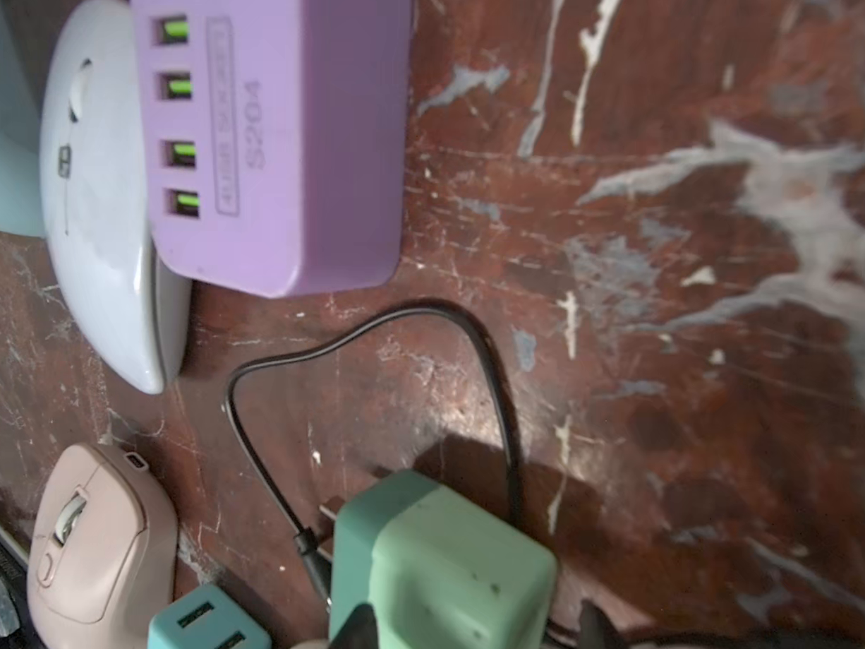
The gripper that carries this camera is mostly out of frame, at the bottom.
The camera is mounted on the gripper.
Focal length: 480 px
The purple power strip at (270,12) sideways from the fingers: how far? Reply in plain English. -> About 0.035 m left, I think.
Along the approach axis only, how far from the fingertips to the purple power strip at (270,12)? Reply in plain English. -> That'd be 0.034 m.
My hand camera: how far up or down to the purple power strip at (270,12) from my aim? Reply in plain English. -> The purple power strip at (270,12) is 0.100 m up.
